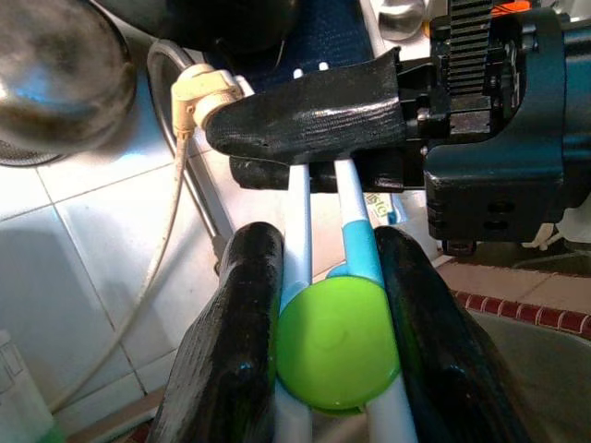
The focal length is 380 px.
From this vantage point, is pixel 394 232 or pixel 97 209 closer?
pixel 394 232

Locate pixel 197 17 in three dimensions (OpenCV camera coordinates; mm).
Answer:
(-108, -217, 390)

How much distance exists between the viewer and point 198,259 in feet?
1.71

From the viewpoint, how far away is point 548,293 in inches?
14.50

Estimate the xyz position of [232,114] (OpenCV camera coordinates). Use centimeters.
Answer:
(-2.3, -3.7, 12.7)

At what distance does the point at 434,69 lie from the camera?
0.10m

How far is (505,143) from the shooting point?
0.09 meters

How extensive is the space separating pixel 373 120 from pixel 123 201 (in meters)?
0.46

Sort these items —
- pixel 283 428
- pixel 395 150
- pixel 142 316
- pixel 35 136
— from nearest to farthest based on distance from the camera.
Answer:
pixel 283 428, pixel 395 150, pixel 35 136, pixel 142 316

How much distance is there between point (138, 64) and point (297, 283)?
500 millimetres

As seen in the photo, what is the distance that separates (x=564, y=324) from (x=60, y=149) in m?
0.53

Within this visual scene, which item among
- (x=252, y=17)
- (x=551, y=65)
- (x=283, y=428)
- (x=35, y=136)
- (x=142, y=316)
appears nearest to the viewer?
(x=283, y=428)

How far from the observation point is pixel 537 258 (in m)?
0.64

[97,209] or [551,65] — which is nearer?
[551,65]

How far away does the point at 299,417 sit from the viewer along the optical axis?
0.06m

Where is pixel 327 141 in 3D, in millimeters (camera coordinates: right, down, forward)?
(9, -24, 112)

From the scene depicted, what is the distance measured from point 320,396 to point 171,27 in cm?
42.5

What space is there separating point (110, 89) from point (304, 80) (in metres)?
0.35

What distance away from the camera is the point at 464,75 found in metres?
0.10

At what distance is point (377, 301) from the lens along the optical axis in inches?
2.86

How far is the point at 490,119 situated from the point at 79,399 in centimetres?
54.8

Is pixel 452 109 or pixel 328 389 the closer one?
pixel 328 389

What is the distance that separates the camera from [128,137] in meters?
0.49
